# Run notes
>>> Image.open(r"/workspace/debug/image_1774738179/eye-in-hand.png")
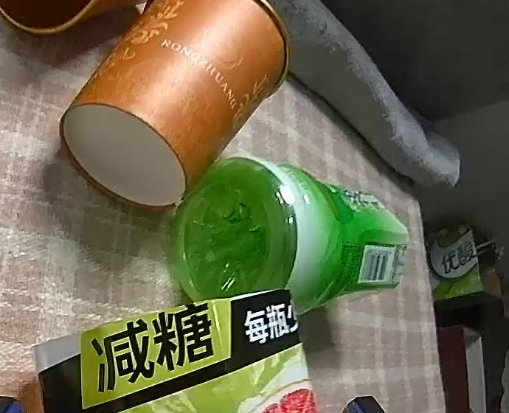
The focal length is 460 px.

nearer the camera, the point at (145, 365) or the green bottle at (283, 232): the point at (145, 365)
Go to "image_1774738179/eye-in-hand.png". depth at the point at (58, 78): 17 centimeters
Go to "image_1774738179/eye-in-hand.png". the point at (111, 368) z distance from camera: 9 centimeters
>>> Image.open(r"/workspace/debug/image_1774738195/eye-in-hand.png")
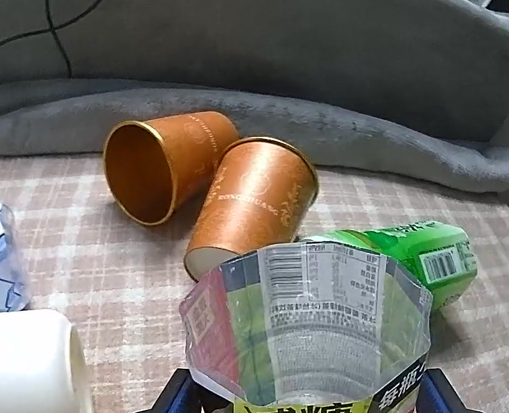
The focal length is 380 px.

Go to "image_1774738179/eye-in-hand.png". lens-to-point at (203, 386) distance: 9 centimeters
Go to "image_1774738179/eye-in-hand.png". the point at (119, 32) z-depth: 21 centimeters
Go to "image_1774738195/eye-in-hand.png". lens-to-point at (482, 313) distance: 25 centimeters
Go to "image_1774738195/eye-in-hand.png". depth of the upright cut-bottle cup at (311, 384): 9 centimeters
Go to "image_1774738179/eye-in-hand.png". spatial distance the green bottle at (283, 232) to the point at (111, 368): 8 centimeters
